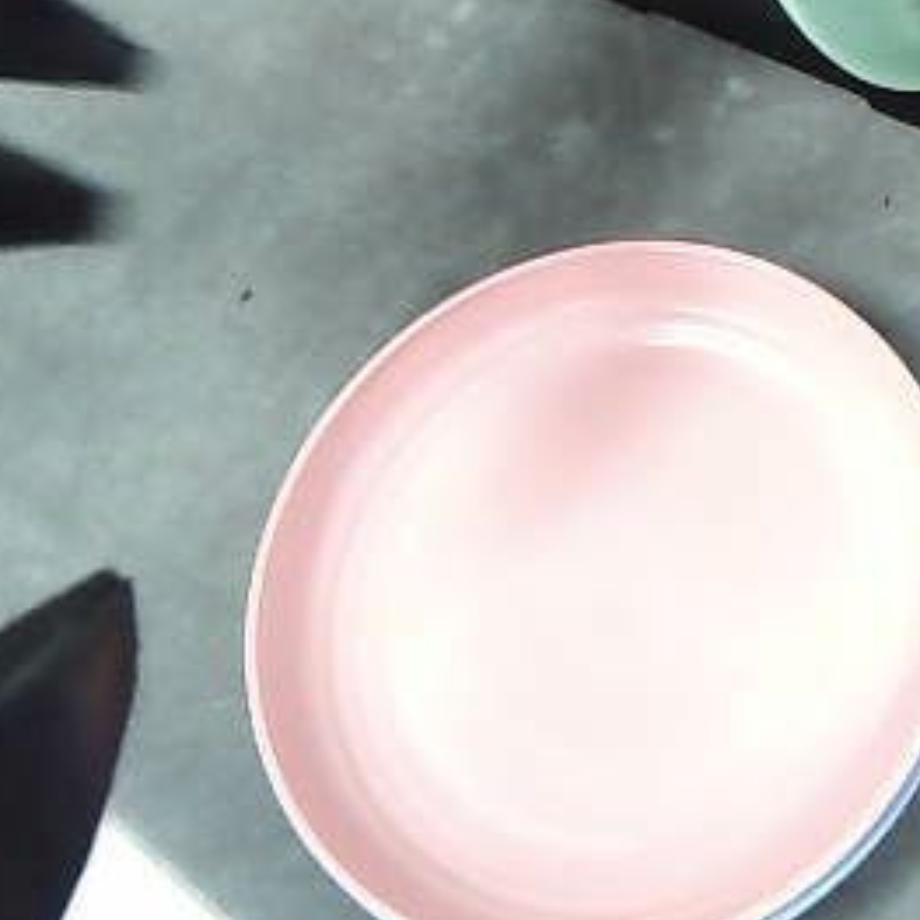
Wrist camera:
the pink plate width, estimated:
201 mm
the pink plate depth estimate:
442 mm
